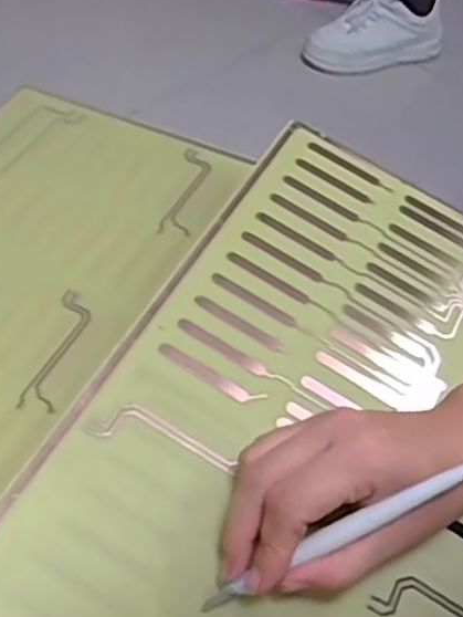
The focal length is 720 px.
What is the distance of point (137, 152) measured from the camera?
54.3 centimetres

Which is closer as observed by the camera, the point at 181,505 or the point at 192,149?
the point at 181,505

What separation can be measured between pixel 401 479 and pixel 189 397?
0.117 meters

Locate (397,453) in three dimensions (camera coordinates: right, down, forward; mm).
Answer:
(70, 62, 305)

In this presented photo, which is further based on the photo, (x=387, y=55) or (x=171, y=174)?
(x=387, y=55)

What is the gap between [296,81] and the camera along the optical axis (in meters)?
1.662

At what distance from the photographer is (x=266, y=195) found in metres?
0.451

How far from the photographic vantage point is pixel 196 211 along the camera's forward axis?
50.5 cm

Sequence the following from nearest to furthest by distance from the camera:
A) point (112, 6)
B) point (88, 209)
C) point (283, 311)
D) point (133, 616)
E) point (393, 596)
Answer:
point (133, 616) < point (393, 596) < point (283, 311) < point (88, 209) < point (112, 6)

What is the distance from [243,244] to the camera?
0.426 meters

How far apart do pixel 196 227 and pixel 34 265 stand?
4.37 inches

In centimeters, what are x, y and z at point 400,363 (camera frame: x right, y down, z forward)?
(9.5, 3.2, 40.9)

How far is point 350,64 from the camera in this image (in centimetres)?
143.4

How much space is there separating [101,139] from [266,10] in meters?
1.199

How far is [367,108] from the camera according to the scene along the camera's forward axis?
1.753 meters

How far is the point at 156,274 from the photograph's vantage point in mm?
472

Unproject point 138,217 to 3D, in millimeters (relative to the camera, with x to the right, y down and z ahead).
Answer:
(-65, -63, 504)

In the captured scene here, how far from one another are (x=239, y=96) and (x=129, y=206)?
130.4cm

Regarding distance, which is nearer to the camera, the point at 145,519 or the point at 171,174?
the point at 145,519

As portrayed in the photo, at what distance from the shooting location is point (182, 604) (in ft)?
1.028

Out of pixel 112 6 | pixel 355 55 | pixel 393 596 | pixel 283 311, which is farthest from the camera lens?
pixel 112 6

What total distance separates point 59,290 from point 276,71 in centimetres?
133.4

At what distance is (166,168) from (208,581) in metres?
0.314
